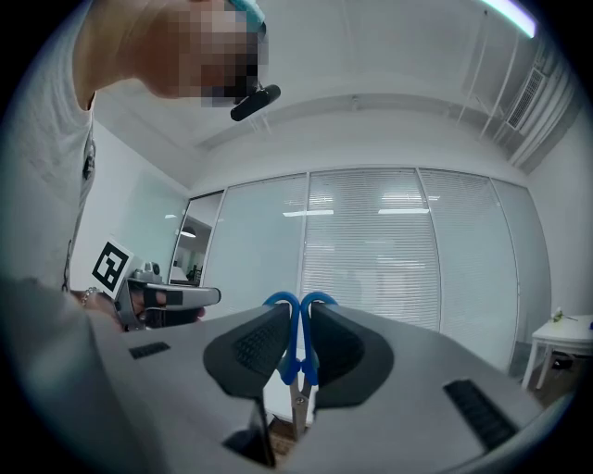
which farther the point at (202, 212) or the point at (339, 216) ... point at (202, 212)
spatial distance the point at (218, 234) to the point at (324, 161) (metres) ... 1.39
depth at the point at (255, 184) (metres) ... 1.51
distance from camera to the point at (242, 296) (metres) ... 1.14
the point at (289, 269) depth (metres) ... 1.10
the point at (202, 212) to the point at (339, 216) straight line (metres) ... 1.83
